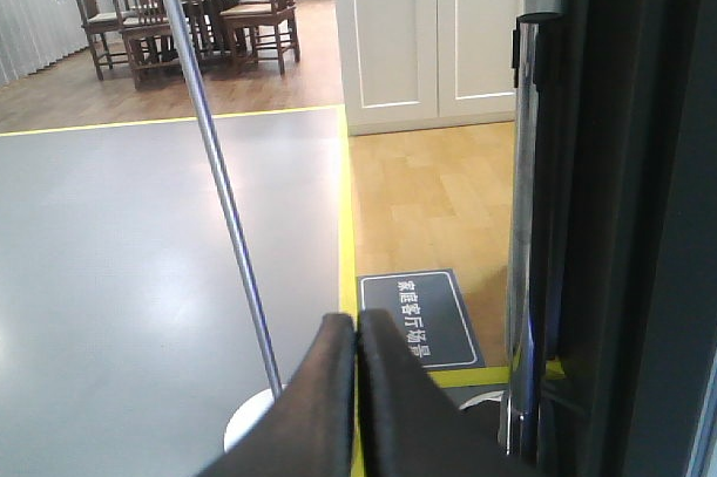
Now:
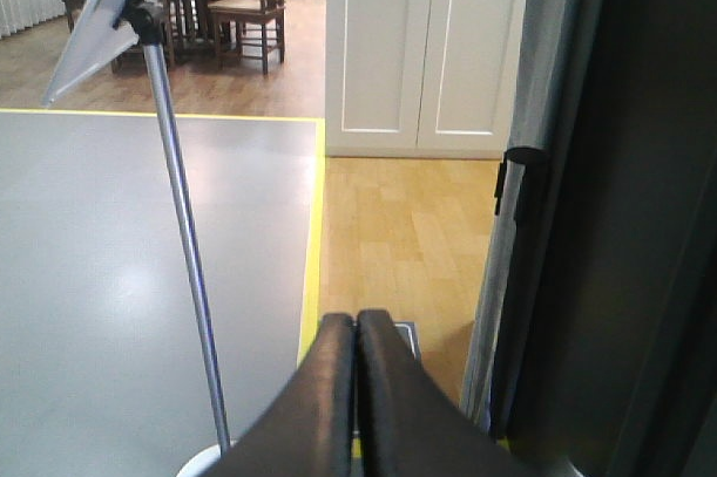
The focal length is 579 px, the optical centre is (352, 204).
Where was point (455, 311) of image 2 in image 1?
[493, 255]
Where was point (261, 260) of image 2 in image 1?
[294, 231]
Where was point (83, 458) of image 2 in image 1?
[140, 414]
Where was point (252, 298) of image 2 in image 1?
[290, 263]
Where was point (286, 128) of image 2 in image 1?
[308, 116]
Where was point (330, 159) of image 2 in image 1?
[353, 138]
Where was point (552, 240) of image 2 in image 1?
[579, 133]
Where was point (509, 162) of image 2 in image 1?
[522, 25]
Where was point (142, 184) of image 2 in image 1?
[173, 179]
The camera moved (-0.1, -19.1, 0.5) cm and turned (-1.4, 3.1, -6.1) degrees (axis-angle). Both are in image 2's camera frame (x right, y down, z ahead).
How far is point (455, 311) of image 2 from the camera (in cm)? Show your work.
In image 1: (493, 255)
Lens distortion: small
Without the rotation = (493, 255) rotated by (1.4, -3.1, 6.1) degrees = (455, 253)
Shift in y = 253 - 311 = -58 px
Pixels from centre = 253 - 204 = 49 px
Depth = (focal length * move down - pixels from centre * move ahead) / shift = (579 * (-19.1) - 49 * 0.5) / (-58) = (-11058.9 - 24.5) / (-58) = -11083.4 / (-58) = 191.1 cm
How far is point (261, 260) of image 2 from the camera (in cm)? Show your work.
In image 1: (294, 231)
Lens distortion: small
Without the rotation = (294, 231) rotated by (1.4, -3.1, 6.1) degrees = (260, 209)
Shift in y = 209 - 260 = -51 px
Pixels from centre = 209 - 204 = 5 px
Depth = (focal length * move down - pixels from centre * move ahead) / shift = (579 * (-19.1) - 5 * 0.5) / (-51) = (-11058.9 - 2.5) / (-51) = -11061.4 / (-51) = 216.9 cm
